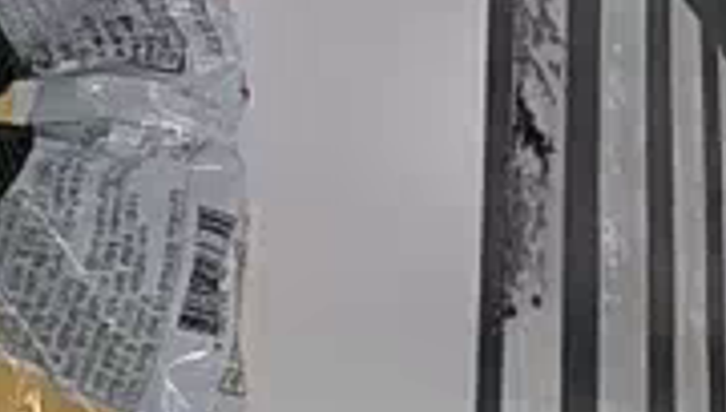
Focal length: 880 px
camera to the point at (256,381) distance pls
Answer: 1.2 feet.
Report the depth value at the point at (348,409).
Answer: 1.4 feet.
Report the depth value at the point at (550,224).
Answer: 8.8 feet.
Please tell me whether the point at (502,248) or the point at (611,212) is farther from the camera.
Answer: The point at (611,212).
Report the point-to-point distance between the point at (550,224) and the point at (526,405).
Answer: 1.8 feet.
